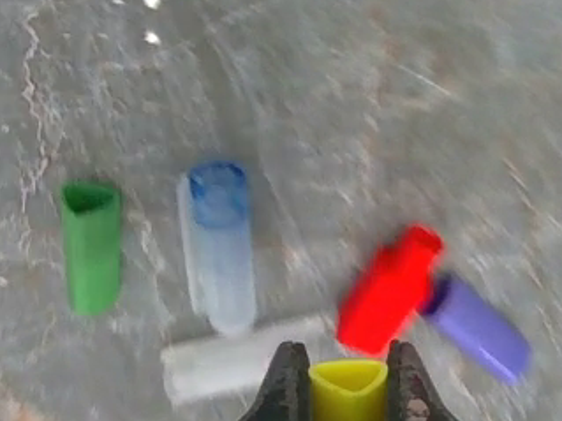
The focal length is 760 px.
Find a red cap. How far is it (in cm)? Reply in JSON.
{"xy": [391, 289], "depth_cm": 17.3}
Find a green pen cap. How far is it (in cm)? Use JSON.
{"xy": [90, 201], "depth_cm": 16.9}
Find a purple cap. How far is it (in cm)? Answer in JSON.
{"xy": [474, 324], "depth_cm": 18.0}
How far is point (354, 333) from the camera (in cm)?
18.1
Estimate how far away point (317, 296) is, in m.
0.186
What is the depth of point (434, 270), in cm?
17.9
